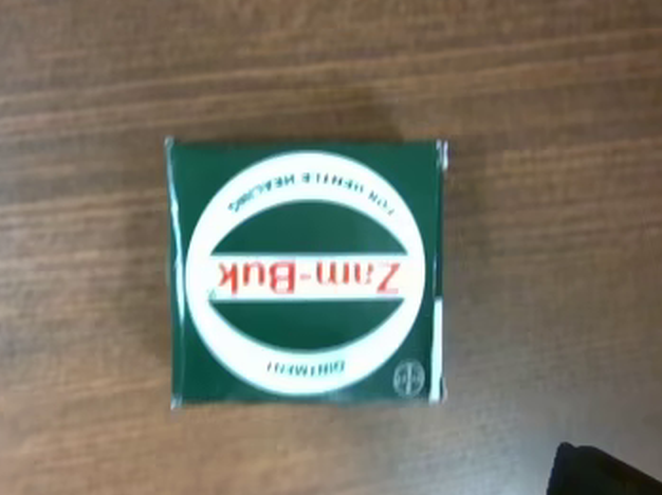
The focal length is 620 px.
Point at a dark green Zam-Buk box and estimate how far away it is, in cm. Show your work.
Location: (304, 279)
Edges: (169, 274), (441, 274)
Size in the image = 441 - 169 = 272 px
Real size ≈ 6.4 cm
Depth = focal length · real size / size in the image = 620 · 6.4 / 272 = 14.6 cm
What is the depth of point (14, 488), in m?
0.168
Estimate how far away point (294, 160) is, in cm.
14.3
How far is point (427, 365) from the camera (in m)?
0.149
